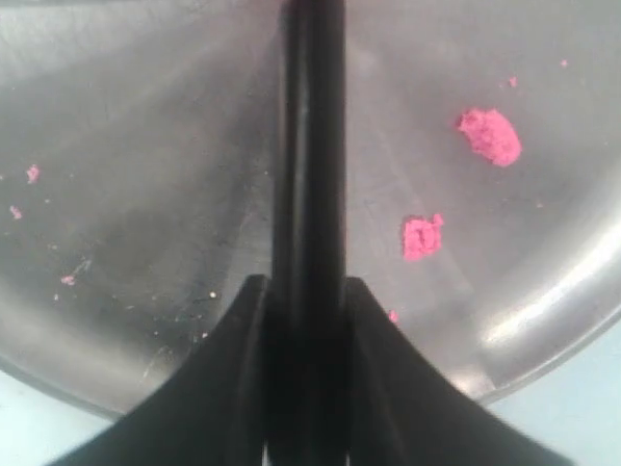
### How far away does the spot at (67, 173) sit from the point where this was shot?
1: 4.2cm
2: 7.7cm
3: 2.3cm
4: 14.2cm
4

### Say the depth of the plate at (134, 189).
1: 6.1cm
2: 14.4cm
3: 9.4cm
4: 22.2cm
2

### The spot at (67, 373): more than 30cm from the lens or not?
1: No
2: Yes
1

